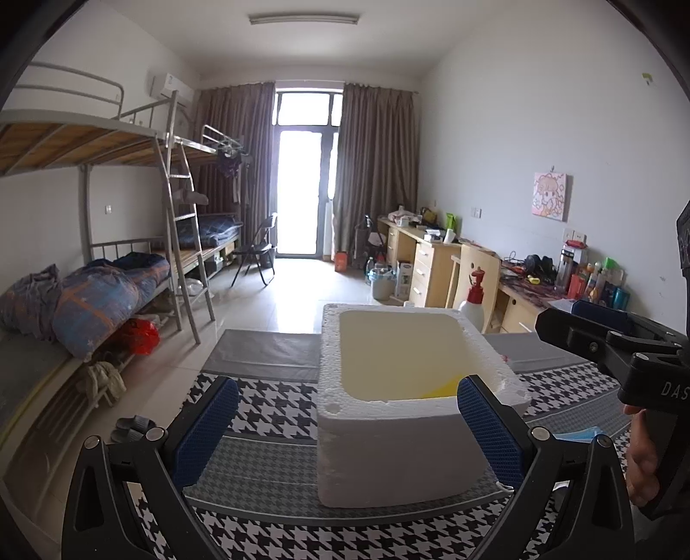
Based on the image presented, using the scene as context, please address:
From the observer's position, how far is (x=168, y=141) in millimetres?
1249

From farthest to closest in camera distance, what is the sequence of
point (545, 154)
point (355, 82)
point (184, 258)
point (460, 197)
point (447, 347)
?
point (355, 82) → point (460, 197) → point (184, 258) → point (545, 154) → point (447, 347)

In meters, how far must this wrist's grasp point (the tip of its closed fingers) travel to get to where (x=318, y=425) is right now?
0.06

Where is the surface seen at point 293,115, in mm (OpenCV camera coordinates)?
(-784, -2684, 3122)

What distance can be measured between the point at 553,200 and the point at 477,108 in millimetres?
1333

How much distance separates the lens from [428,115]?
2841mm

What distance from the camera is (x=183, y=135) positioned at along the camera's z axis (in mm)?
2700

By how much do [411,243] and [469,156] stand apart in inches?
43.07

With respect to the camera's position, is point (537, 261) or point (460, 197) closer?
point (537, 261)

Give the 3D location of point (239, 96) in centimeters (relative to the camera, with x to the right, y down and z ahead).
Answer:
(-153.3, -291.7, 272.6)

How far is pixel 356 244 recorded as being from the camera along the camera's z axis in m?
3.31

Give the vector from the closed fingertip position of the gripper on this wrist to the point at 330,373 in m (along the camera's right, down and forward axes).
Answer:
(-0.013, 0.020, 0.065)

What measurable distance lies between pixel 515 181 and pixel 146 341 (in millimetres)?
2758

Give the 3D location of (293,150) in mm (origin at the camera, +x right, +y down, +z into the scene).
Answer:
(-772, -2145, 3316)

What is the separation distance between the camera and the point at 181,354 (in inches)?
60.66

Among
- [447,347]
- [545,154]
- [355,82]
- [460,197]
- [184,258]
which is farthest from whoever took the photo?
[355,82]

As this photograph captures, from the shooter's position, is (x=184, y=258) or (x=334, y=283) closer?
(x=184, y=258)

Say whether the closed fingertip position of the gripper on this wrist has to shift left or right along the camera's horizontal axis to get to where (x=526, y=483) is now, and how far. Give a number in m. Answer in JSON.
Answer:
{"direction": "right", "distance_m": 0.046}

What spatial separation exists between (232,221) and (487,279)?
3163 millimetres

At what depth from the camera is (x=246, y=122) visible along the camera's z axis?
290.4 centimetres

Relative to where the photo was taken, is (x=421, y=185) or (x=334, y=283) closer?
(x=334, y=283)

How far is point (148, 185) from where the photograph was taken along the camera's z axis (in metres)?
2.22

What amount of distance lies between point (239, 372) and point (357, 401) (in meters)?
0.31

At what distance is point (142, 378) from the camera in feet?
4.04

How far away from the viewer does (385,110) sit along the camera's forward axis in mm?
3058

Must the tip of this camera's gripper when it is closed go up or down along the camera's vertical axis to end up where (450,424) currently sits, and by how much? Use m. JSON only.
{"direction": "down", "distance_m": 0.053}

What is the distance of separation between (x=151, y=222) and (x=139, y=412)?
242.5 cm
